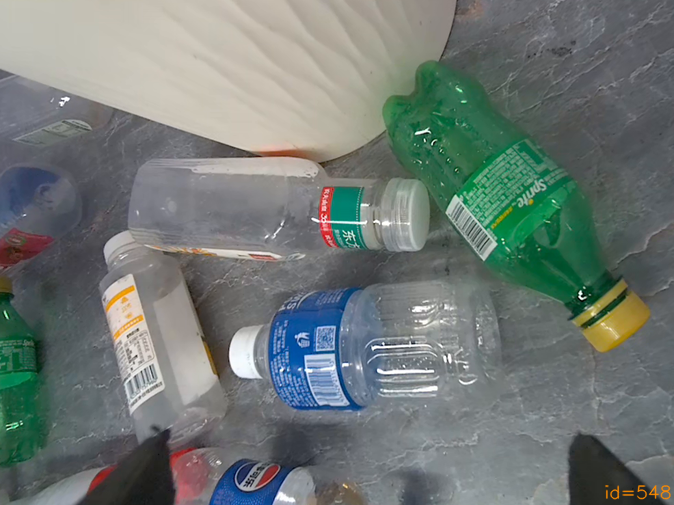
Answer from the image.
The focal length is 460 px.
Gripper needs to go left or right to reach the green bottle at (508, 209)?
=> right
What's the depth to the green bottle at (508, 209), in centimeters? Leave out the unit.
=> 21.9
